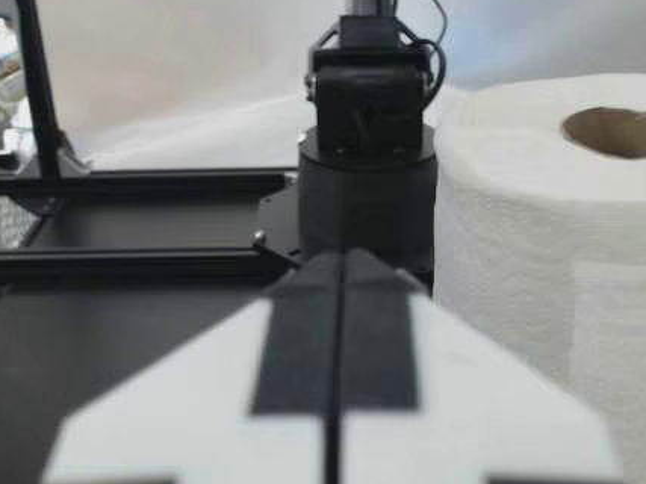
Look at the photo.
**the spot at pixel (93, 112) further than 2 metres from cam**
no

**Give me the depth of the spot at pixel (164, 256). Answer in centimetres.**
Roughly 84.2 centimetres.

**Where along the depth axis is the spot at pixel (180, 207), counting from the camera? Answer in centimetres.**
98.0 centimetres, roughly.

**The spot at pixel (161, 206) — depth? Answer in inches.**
The camera is 38.6 inches from the spot at pixel (161, 206).

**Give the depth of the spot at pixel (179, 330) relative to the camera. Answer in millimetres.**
751 millimetres from the camera.

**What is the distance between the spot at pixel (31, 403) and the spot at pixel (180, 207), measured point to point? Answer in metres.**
Estimated: 0.351 metres.

